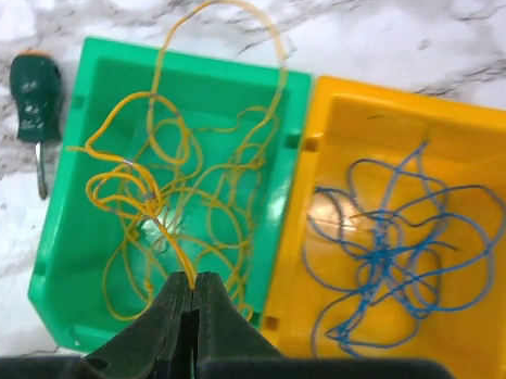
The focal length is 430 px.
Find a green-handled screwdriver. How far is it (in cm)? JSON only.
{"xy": [35, 77], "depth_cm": 27.6}
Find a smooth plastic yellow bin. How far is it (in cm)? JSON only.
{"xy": [498, 150], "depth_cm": 21.9}
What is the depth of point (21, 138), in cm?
28.5
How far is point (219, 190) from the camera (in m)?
0.284
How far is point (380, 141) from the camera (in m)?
0.253
